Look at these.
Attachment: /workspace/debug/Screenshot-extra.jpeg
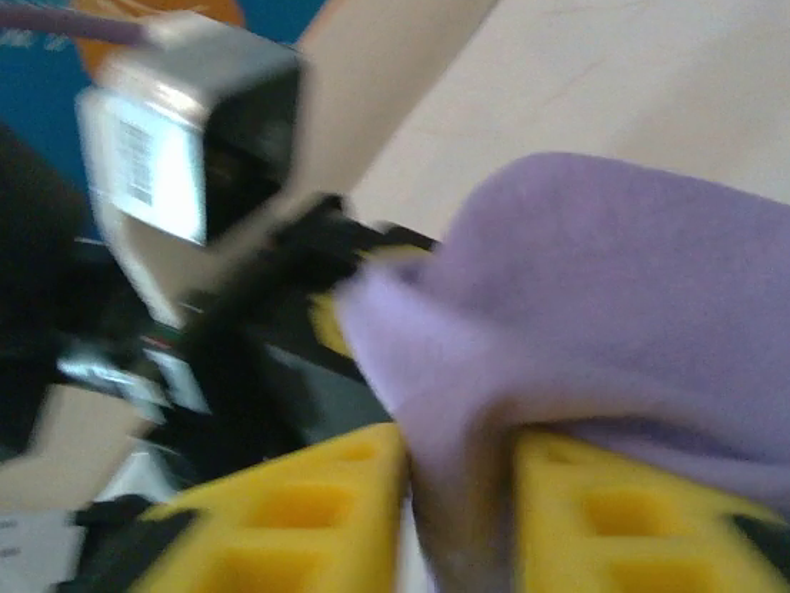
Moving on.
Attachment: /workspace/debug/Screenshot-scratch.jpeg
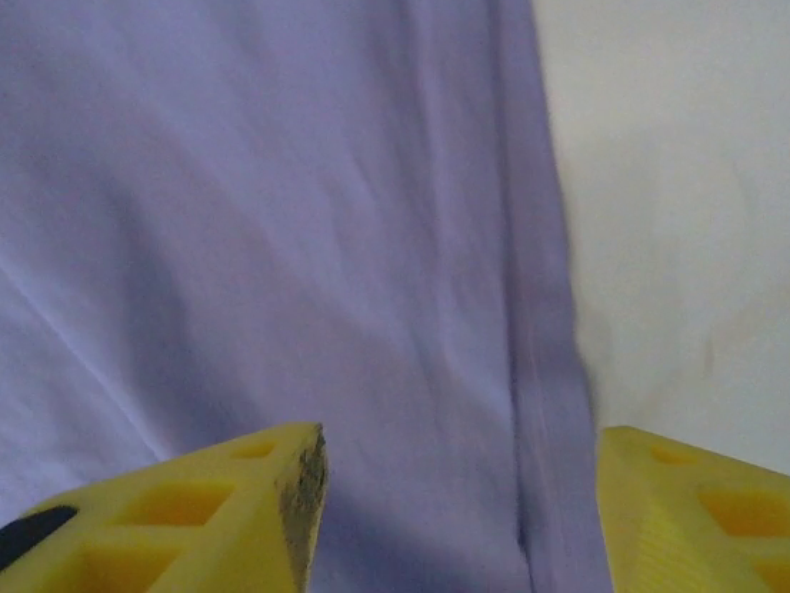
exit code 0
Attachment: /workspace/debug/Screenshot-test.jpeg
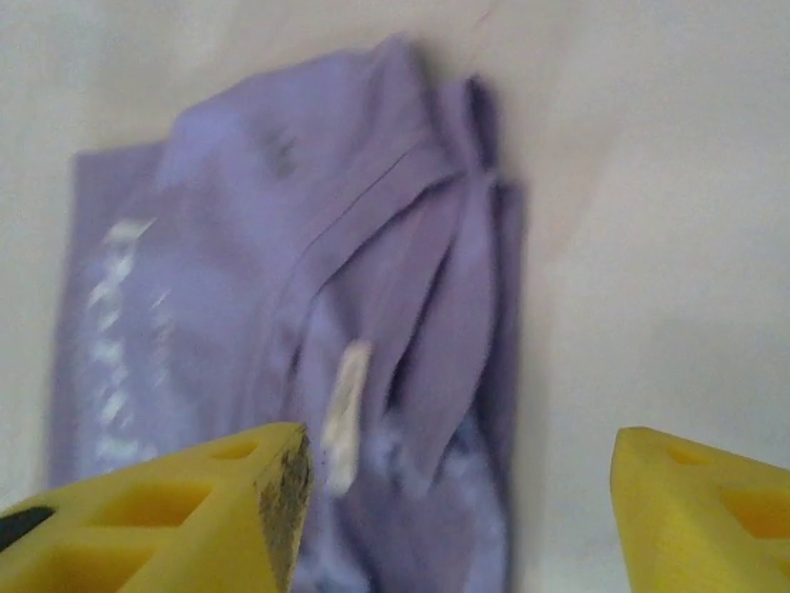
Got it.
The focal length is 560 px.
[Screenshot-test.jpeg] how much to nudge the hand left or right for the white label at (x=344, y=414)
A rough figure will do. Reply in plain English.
The TCP must translate sideways to align with the white label at (x=344, y=414), by 0.04 m to the left.

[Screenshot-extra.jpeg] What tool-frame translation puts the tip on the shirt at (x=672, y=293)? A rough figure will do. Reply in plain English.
For the jaws to reach the shirt at (x=672, y=293), they need to travel 0.04 m to the right, 0.02 m up and 0.02 m forward.

